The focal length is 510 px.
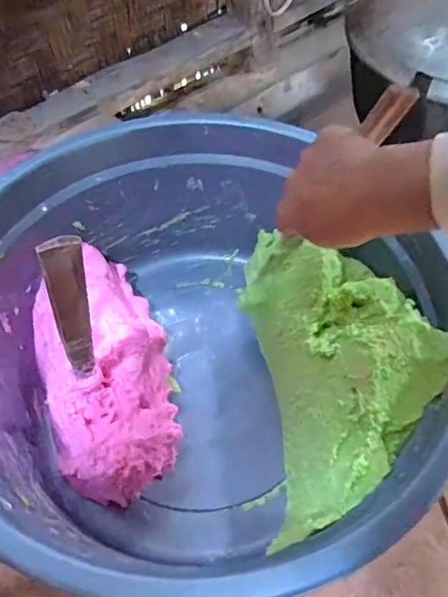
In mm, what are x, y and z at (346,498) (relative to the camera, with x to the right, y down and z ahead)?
(84, 137, 351)

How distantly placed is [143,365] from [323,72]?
111.7 cm

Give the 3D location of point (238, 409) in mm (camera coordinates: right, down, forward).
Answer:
(15, 111, 510)

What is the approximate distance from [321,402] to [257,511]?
0.400 feet

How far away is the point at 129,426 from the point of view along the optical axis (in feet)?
1.406

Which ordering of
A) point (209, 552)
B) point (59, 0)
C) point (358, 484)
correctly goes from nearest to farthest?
1. point (358, 484)
2. point (209, 552)
3. point (59, 0)

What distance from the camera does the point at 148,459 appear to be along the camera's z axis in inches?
16.78

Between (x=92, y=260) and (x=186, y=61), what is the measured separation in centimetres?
60.7

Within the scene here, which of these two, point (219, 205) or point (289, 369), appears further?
point (219, 205)

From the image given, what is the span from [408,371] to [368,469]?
0.078 m

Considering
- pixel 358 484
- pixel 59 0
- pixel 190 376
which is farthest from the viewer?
pixel 59 0

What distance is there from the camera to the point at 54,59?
0.840 m

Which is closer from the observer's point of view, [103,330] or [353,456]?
[353,456]

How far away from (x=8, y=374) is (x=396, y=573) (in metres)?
0.378

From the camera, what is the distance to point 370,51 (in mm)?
777

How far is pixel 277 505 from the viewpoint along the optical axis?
17.80 inches

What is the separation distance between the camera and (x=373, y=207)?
29.0 cm

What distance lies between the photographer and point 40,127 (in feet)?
2.650

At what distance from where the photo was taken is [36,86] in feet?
2.775

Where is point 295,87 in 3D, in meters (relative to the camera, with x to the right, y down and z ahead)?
(0.160, -0.473, 1.122)

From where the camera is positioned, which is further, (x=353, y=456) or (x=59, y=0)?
(x=59, y=0)

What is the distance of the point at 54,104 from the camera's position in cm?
83.5

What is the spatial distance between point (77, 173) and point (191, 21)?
26.80 inches
